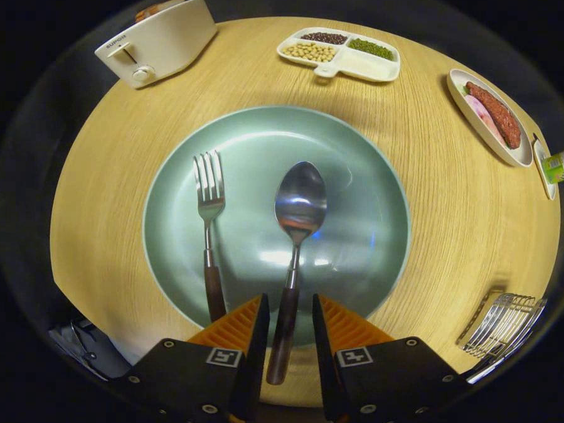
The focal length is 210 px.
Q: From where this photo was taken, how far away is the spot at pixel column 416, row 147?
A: about 17.3 cm
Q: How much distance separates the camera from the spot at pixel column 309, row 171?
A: about 16.0 cm
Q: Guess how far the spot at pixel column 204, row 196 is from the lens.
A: about 17.1 cm
